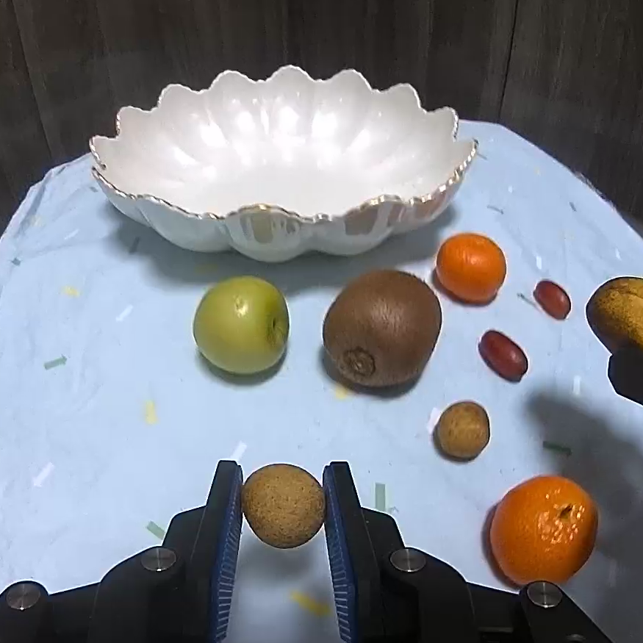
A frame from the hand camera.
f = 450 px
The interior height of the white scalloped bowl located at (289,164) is 6.2 cm.
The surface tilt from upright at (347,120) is 35 degrees.
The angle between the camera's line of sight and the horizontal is 45 degrees.
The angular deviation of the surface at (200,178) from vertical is 76 degrees.
